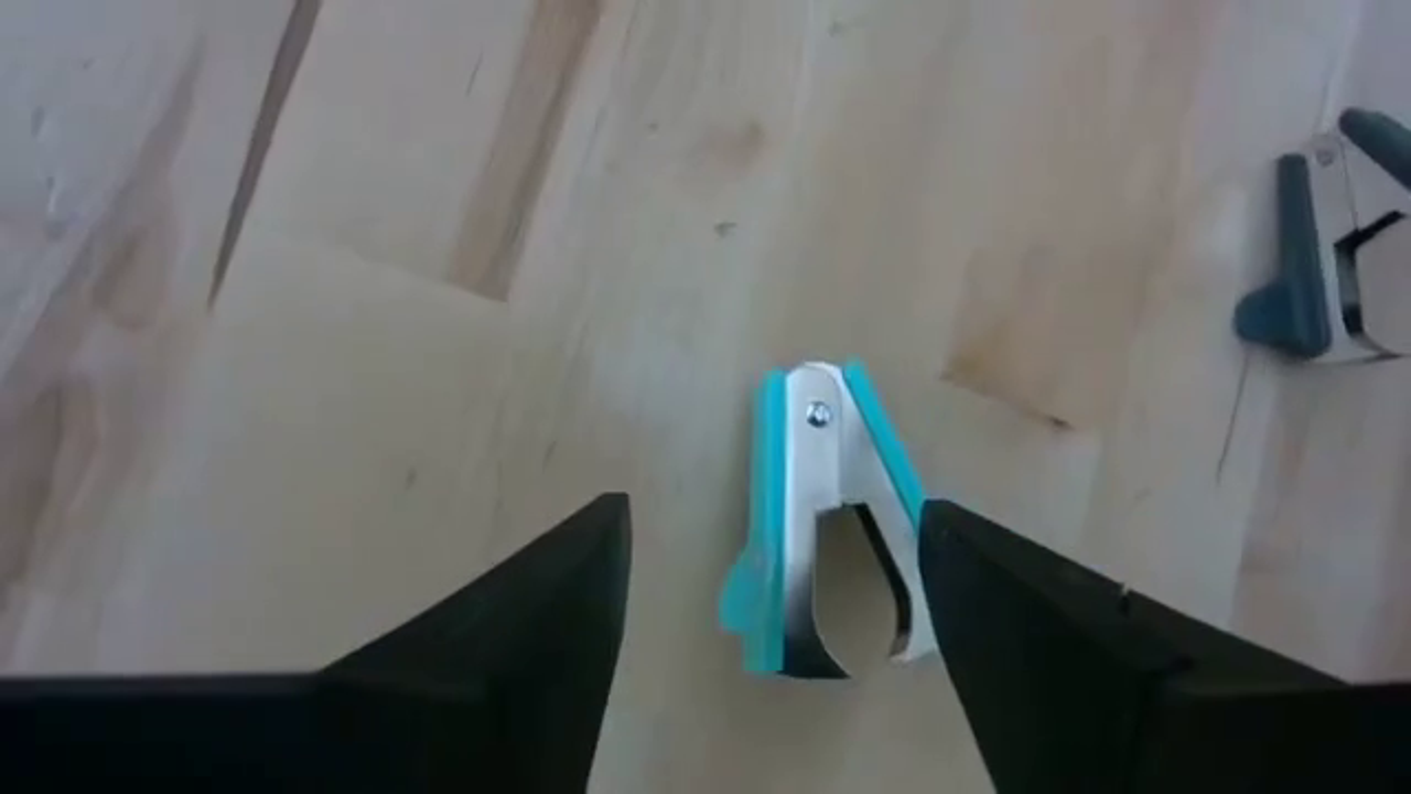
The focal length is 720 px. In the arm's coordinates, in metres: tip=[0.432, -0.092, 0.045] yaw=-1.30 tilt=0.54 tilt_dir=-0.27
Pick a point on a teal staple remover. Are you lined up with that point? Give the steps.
Teal staple remover: at (830, 464)
Going straight down, the gripper lands at: (765, 524)
Error right in the picture ≈ 0.012 m
Error up in the picture ≈ 0.010 m
Picture right, in the arm's axes = (cos(yaw), sin(yaw)) = (cos(-1.30), sin(-1.30)) = (0.267, -0.964)
Picture up, in the arm's axes = (-sin(yaw), cos(yaw)) = (0.964, 0.267)
Move = error right · picture right + error up · picture up = 0.012 · (0.267, -0.964) + 0.010 · (0.964, 0.267) = (0.013, -0.009) m
Goal = tip + move = (0.432, -0.092) + (0.013, -0.009) = (0.445, -0.101) m
Distance to move = √(0.013² + (-0.009)²) = 0.016 m
Lined up (within 0.02 m)? 0.016 < 0.02, so yes
